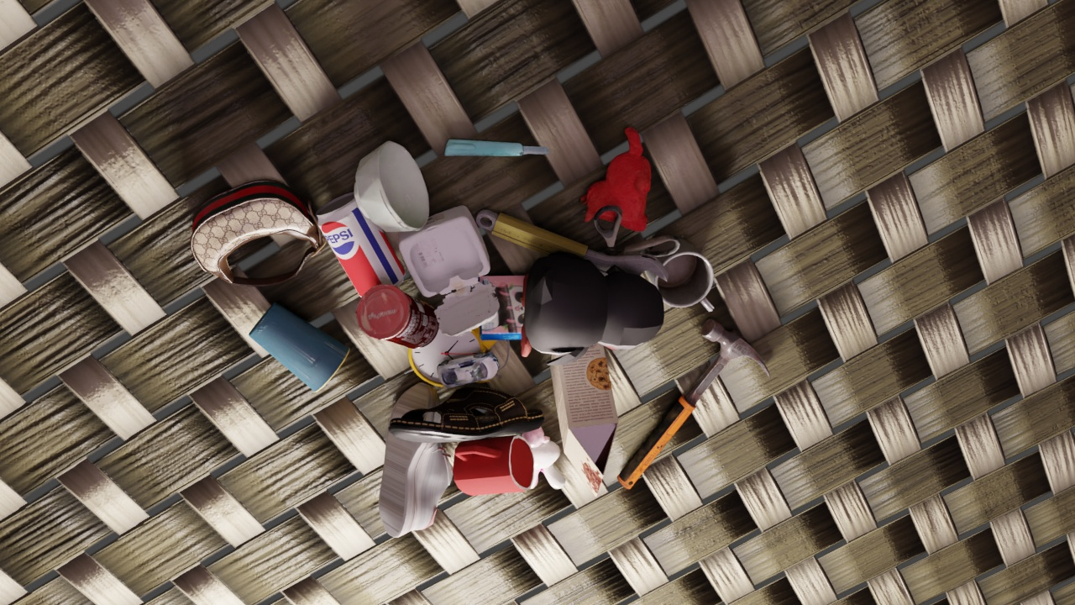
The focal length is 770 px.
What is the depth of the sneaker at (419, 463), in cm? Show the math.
Edges: (422, 383), (405, 534)
Real size across the line of sight ~ 23.2 cm
Apparent size = sqrt((422 - 405)**2 + (534 - 383)**2) = 152 px
Distance = focal length * real size / apparent size = 770 * 23.2 / 152 = 117.5 cm
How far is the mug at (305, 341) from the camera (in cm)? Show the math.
Edges: (261, 316), (335, 373)
Real size across the line of sight ~ 13.0 cm
Apparent size = sqrt((335 - 261)**2 + (373 - 316)**2) = 93 px
Distance = focal length * real size / apparent size = 770 * 13.0 / 93 = 107.6 cm
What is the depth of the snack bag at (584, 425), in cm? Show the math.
Edges: (581, 356), (598, 497)
Real size across the line of sight ~ 20.2 cm
Apparent size = sqrt((598 - 581)**2 + (497 - 356)**2) = 142 px
Distance = focal length * real size / apparent size = 770 * 20.2 / 142 = 109.5 cm
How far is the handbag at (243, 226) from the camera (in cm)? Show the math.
Edges: (190, 239), (324, 239)
Real size across the line of sight ~ 17.8 cm
Apparent size = 324 - 190 = 134 px
Distance = focal length * real size / apparent size = 770 * 17.8 / 134 = 102.3 cm
